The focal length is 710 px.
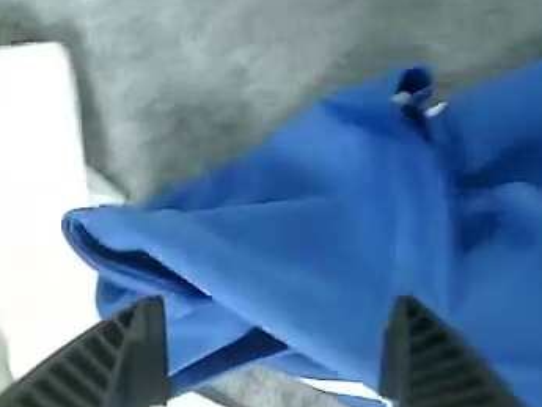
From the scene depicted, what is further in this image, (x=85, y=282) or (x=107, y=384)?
(x=85, y=282)

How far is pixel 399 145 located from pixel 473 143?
0.024 m

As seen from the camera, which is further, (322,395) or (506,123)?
(322,395)

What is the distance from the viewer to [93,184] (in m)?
0.245

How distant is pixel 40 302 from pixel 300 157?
103 millimetres

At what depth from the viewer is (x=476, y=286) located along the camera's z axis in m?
0.213

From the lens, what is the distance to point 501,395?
0.328ft

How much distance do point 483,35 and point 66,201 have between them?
148 mm

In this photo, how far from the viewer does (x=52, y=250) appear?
0.235 meters

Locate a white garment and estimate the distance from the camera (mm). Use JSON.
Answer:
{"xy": [10, 197], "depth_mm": 228}

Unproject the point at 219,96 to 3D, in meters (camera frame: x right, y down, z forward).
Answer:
(-0.018, -0.037, 0.247)

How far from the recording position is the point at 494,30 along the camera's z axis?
240 millimetres

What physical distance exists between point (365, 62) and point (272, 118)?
3.6 centimetres

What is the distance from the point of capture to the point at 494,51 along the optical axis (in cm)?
24.0

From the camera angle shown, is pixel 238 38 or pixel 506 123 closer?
pixel 506 123

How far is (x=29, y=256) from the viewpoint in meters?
0.234

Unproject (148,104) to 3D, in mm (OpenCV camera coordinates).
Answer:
(-43, -35, 249)

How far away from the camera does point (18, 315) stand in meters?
0.241
